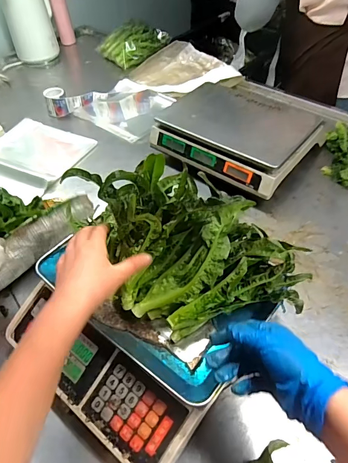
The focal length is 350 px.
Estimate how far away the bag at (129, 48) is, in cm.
125.4
